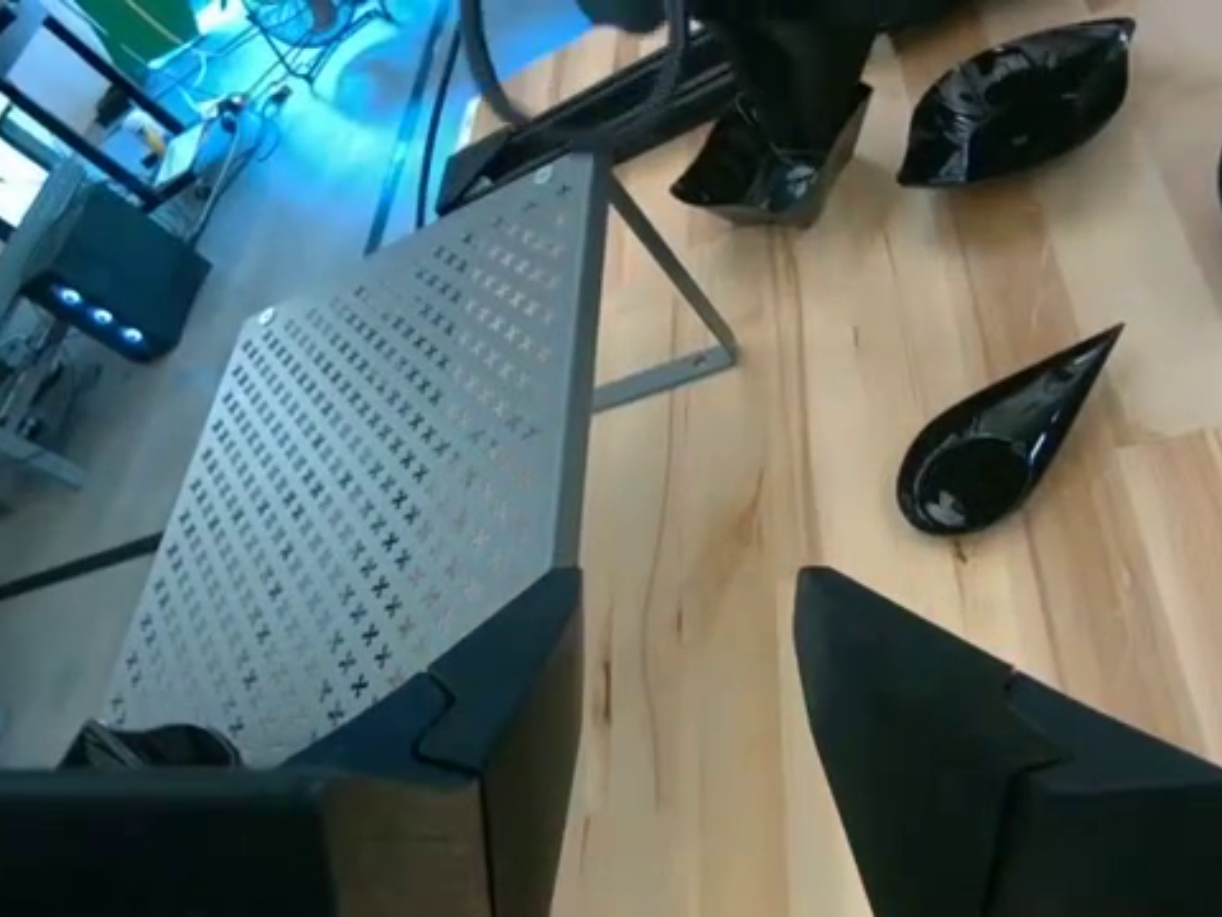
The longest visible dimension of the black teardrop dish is 7.9cm.
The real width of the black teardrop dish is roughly 3.6cm.
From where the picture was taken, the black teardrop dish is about 30.0cm away.
